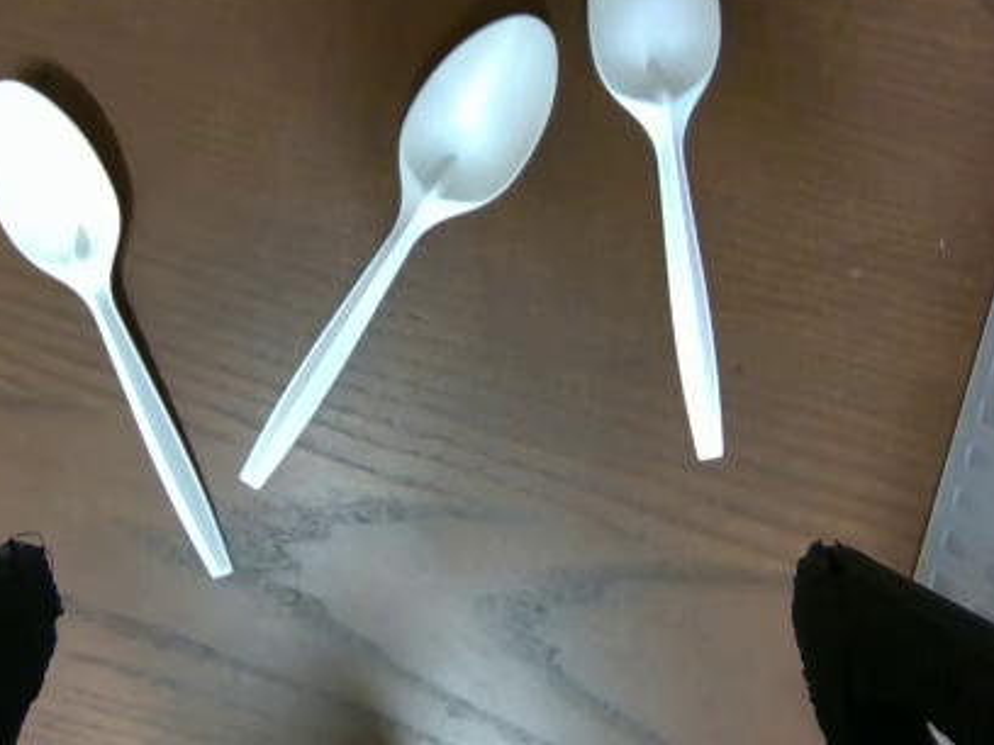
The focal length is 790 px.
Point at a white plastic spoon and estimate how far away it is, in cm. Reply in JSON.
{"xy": [476, 115], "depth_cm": 23.0}
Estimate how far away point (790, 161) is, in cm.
23.8
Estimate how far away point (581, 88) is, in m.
0.238
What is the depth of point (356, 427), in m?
0.254
